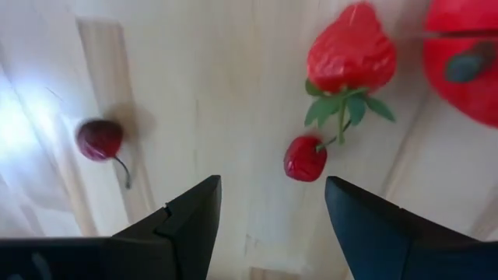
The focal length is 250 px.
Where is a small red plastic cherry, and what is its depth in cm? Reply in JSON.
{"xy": [303, 158], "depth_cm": 12.4}
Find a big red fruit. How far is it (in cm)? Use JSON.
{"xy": [467, 62], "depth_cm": 6.9}
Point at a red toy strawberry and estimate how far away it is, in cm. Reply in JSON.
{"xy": [350, 50], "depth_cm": 8.5}
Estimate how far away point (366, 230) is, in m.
0.075
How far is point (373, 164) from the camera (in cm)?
13.7
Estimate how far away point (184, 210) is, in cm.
7.2
